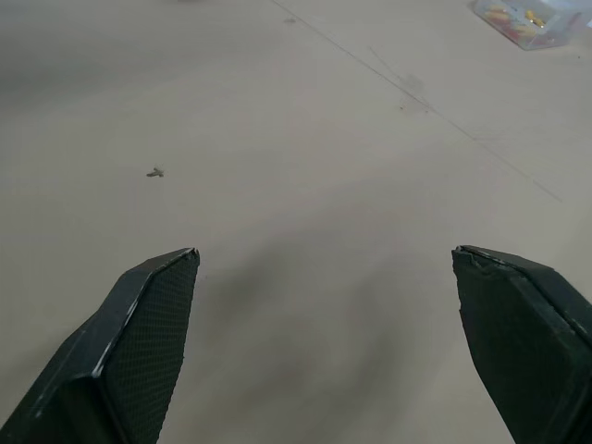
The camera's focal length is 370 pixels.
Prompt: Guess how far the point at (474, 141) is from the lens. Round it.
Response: Roughly 27 cm from the viewpoint.

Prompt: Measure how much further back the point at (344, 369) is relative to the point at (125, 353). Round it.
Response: About 7 cm further away.

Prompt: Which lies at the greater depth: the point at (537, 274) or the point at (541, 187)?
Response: Looks like the point at (541, 187).

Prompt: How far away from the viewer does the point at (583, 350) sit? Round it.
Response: Depth: 6 cm.

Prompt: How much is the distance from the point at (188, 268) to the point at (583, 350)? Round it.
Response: It comes to 8 cm.

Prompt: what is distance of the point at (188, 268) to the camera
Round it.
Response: Looks like 9 cm.

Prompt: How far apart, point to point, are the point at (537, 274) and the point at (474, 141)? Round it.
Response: 23 cm or so.

